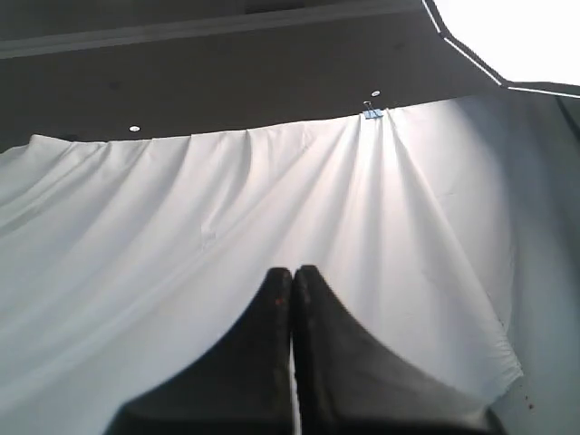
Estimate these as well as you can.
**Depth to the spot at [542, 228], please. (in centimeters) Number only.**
117.5

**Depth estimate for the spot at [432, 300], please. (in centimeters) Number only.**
105.9

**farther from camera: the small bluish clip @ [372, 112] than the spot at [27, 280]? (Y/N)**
Y

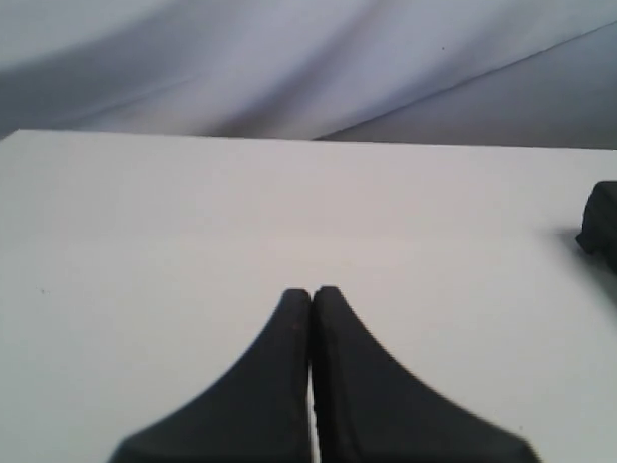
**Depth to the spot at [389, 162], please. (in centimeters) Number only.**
63.4

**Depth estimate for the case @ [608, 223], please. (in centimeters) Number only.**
43.5

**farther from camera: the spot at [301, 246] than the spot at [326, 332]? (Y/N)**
Y

